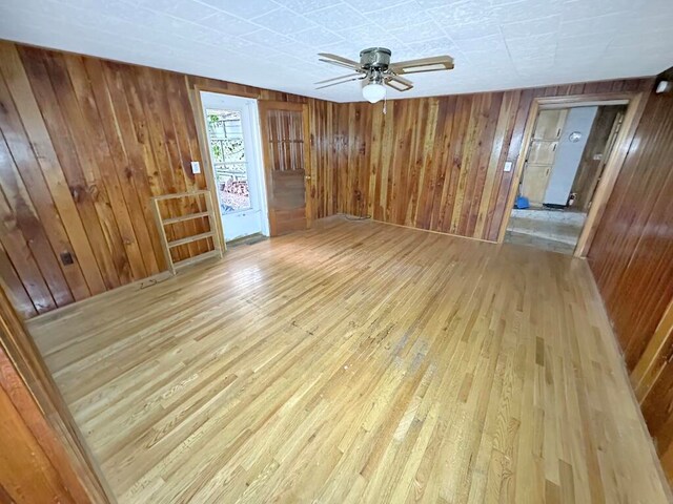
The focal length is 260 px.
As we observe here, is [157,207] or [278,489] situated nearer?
[278,489]

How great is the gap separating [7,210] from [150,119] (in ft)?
4.68

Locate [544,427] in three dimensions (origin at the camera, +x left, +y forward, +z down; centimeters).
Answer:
(-118, 149, 100)

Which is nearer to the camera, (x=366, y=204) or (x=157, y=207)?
(x=157, y=207)

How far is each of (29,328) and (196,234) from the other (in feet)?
5.45

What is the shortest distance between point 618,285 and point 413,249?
7.05 ft

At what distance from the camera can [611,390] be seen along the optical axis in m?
1.74

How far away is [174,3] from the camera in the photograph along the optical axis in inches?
57.2

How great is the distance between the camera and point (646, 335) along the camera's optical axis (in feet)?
5.73

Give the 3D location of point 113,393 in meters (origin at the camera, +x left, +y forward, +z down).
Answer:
(1.44, 1.69, 0.91)

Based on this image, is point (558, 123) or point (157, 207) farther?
point (558, 123)

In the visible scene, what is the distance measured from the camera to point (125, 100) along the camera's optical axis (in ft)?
8.41

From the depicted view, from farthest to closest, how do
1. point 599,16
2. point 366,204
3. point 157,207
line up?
point 366,204 → point 157,207 → point 599,16

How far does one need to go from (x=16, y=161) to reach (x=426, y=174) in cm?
485

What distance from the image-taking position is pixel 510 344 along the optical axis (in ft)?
6.87

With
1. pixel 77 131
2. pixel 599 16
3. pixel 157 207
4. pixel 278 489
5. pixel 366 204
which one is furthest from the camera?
pixel 366 204

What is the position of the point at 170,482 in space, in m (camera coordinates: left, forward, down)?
(0.79, 1.25, 1.10)

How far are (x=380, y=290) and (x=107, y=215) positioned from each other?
2.90 m

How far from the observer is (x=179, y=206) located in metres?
3.17

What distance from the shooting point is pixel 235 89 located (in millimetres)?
3375

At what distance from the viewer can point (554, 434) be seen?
1.46 m

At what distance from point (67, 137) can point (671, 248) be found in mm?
4740

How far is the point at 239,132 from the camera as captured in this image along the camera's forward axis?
13.0 feet
